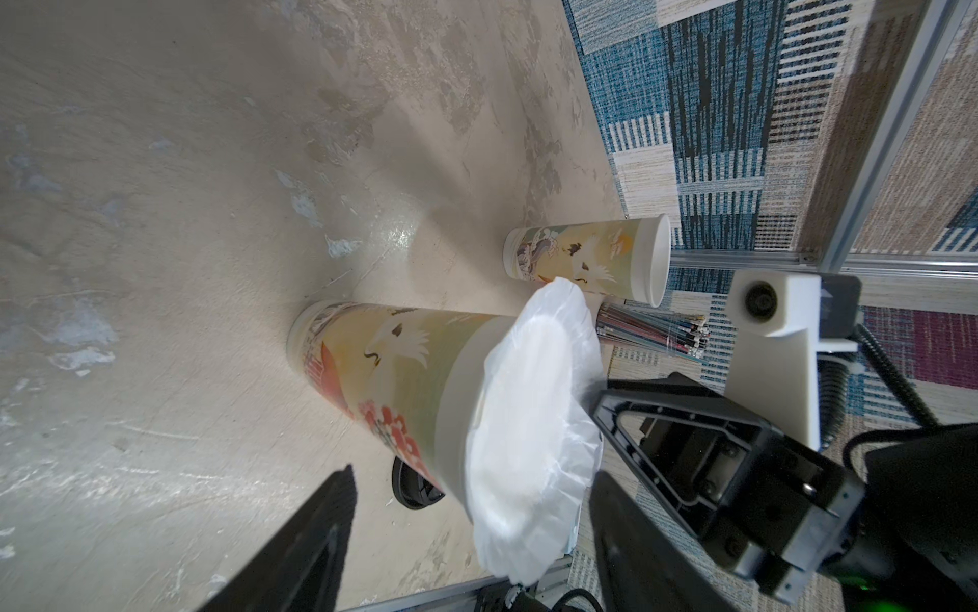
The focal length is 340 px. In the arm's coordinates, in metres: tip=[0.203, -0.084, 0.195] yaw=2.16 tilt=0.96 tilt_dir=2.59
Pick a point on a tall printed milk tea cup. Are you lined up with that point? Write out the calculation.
Tall printed milk tea cup: pixel (403, 366)
Going straight down, the gripper lands at: (232, 364)
Error right in the picture ≈ 0.021 m
Error up in the picture ≈ 0.019 m
Picture right, in the arm's axes = (cos(yaw), sin(yaw)) = (cos(2.16), sin(2.16)) = (-0.556, 0.831)
Picture up, in the arm's axes = (-sin(yaw), cos(yaw)) = (-0.831, -0.556)
Move = error right * picture right + error up * picture up = 0.021 * (-0.556, 0.831) + 0.019 * (-0.831, -0.556) = (-0.027, 0.007) m
Goal = tip + move = (0.203, -0.084) + (-0.027, 0.007) = (0.176, -0.077) m
Distance to move = sqrt((-0.027)^2 + 0.007^2) = 0.028 m
Lined up (within 0.02 m)? 0.028 >= 0.02, so no
